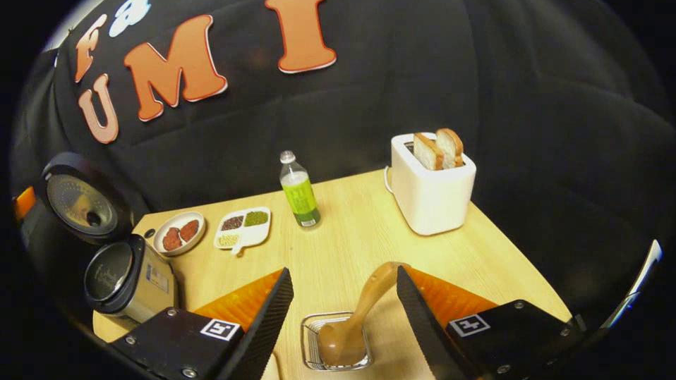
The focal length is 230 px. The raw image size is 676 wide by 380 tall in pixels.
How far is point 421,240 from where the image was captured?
0.433 metres

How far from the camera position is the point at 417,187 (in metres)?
0.380

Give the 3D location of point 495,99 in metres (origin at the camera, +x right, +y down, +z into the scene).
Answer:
(0.515, -0.319, 0.544)

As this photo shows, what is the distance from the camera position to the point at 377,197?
598 millimetres

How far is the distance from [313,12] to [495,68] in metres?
0.592

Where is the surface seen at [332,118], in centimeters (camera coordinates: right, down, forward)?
(-1.6, -23.8, 63.7)

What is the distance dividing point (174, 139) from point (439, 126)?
0.898 metres

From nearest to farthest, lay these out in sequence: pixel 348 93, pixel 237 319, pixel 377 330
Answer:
1. pixel 237 319
2. pixel 377 330
3. pixel 348 93

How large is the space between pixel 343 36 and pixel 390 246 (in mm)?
624

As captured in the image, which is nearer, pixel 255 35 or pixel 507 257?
pixel 507 257

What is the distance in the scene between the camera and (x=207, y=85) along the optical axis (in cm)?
51.3

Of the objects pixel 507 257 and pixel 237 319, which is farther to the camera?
pixel 507 257

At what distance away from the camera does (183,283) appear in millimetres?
406

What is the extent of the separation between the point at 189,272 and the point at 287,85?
2.059ft

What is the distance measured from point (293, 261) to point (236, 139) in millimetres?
453

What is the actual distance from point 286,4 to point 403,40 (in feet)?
1.206

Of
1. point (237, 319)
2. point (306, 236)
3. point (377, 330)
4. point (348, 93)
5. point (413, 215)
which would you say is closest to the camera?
point (237, 319)

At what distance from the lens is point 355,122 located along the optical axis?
0.651 metres

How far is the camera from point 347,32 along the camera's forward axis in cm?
48.4

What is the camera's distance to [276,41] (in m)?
0.476

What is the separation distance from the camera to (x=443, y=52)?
52.7cm

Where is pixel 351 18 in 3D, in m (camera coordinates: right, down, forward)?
(0.036, -0.543, 0.459)
